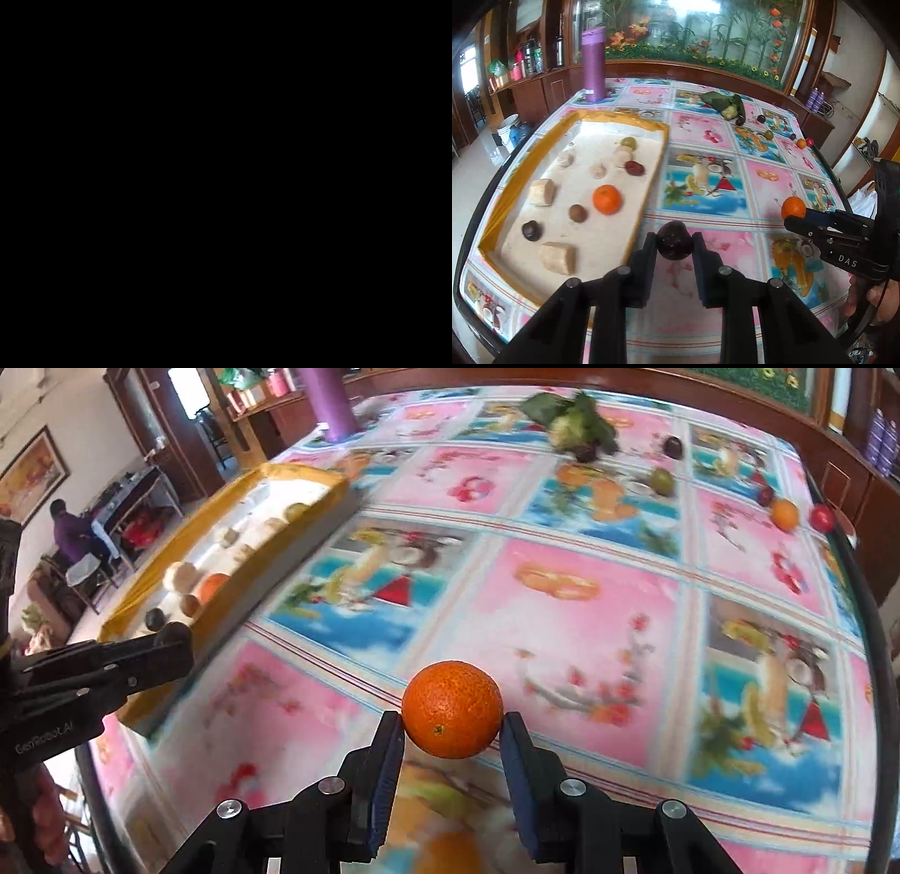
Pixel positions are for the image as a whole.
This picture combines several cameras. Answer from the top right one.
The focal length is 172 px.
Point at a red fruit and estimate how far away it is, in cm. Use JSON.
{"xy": [634, 167], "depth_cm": 23.3}
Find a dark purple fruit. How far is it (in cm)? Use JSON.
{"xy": [674, 240], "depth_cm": 11.1}
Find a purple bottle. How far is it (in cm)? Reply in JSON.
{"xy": [594, 64], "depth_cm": 31.7}
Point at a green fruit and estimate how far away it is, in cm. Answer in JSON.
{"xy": [629, 142], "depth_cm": 26.0}
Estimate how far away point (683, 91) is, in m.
0.468
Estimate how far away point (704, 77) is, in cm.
104.1
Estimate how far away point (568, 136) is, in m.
0.259
